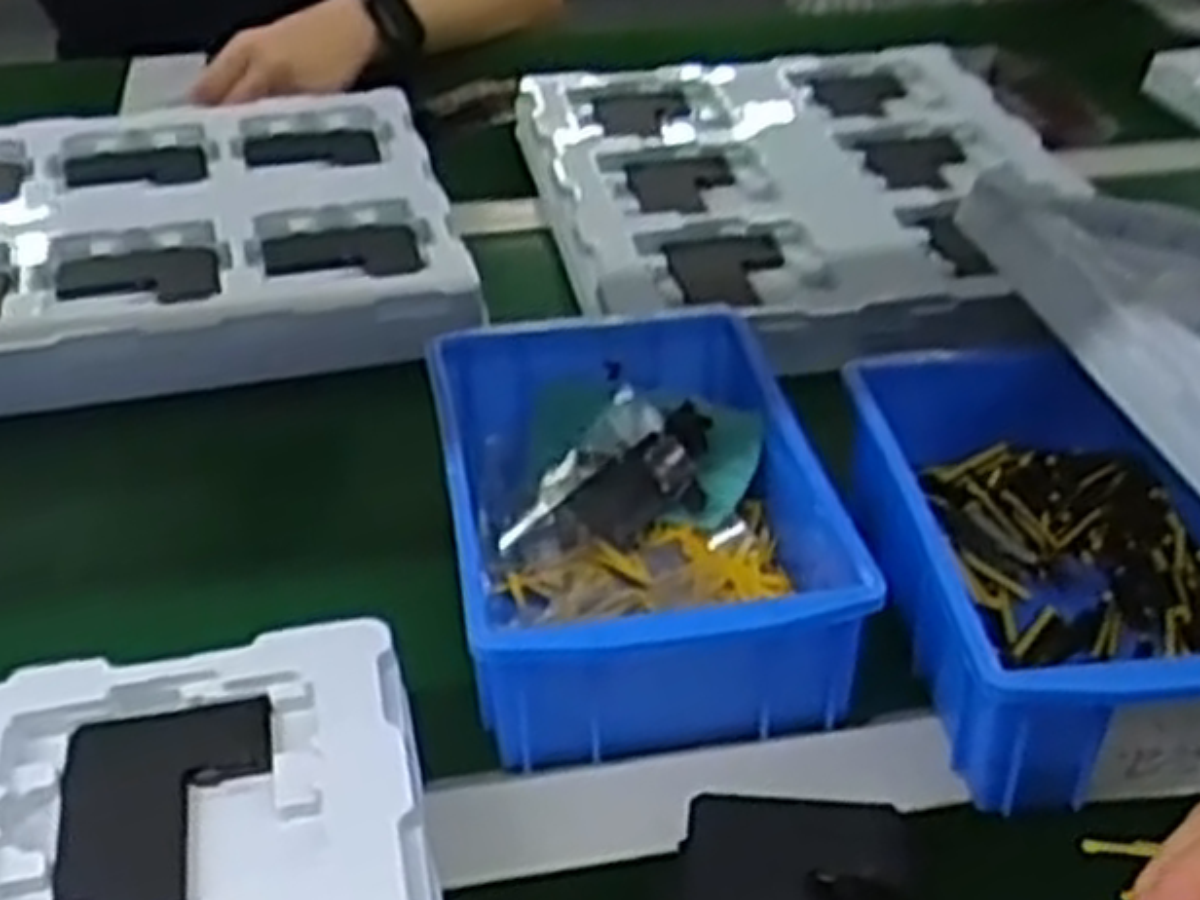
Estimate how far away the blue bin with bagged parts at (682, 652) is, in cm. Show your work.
Endpoints: (633, 320), (691, 746)
Real size: about 16.1 cm
Size in the image = sqrt((691 - 633)^2 + (746 - 320)^2) = 430 px
Focal length: about 1440 px
Distance = focal length * real size / size in the image = 1440 * 16.1 / 430 = 53.9 cm
